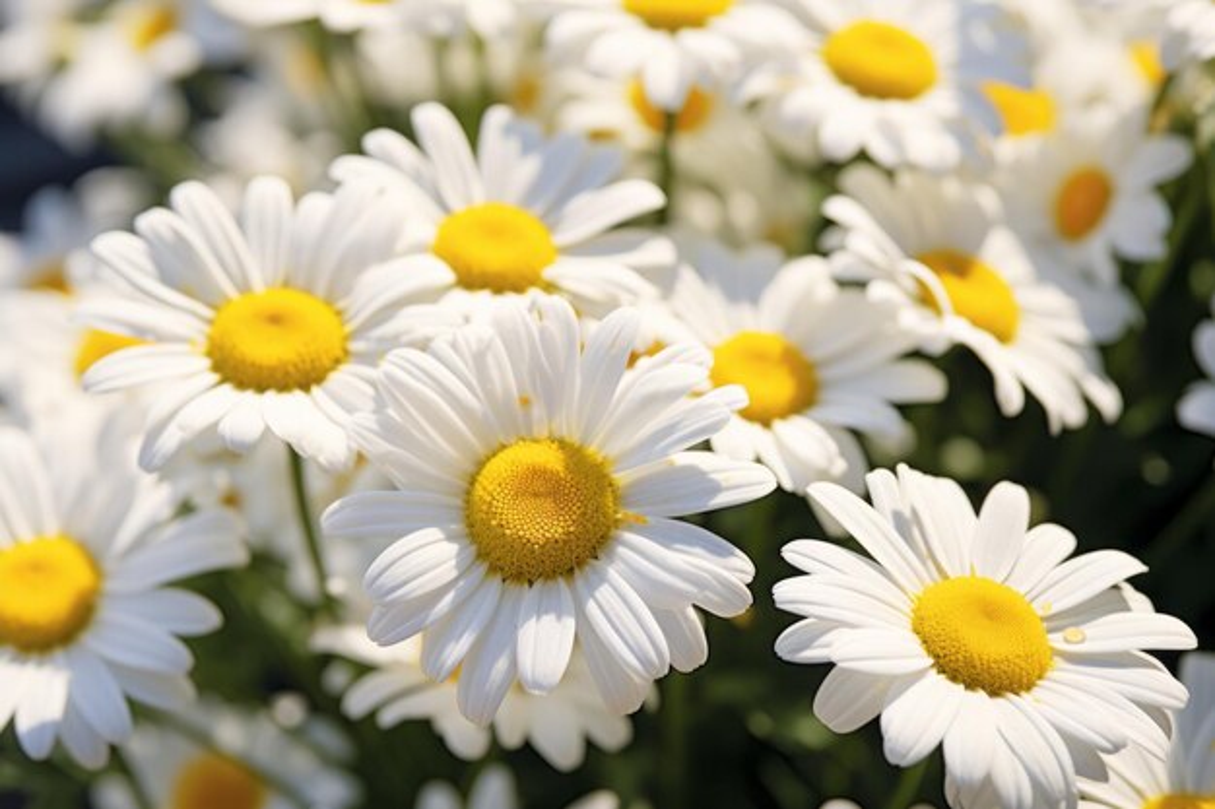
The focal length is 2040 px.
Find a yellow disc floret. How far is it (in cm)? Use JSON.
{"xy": [542, 509], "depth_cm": 26.5}
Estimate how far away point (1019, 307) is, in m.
0.324
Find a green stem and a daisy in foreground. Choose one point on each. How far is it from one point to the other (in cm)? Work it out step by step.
Green stem: at (311, 532), depth ≈ 30.1 cm
Daisy in foreground: at (548, 505), depth ≈ 26.5 cm
Gap in the image plane ≈ 3.6 cm
Depth gap = 30.1 − 26.5 = 3.6 cm
Total distance = √(gap in the image plane² + depth gap²) = √(3.6² + 3.6²) = 5.1 cm
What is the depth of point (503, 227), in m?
0.301
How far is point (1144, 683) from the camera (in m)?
0.256
